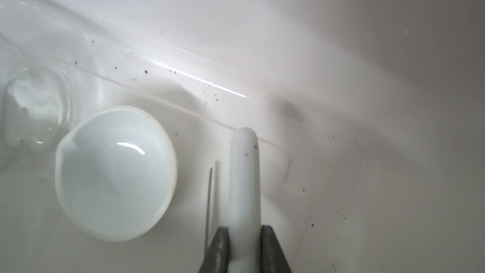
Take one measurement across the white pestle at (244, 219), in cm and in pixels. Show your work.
True size: about 1.3 cm
Edge pixels: (228, 219), (261, 220)
Apparent size = sqrt((261 - 228)^2 + (220 - 219)^2) = 33 px
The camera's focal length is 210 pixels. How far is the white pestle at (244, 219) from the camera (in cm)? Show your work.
Depth = focal length * true size / apparent size = 210 * 1.3 / 33 = 8.3 cm
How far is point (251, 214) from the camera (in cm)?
8.5
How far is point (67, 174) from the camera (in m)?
0.127
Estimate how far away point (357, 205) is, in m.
0.135
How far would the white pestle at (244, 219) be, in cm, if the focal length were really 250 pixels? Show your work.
Depth = focal length * true size / apparent size = 250 * 1.3 / 33 = 9.8 cm
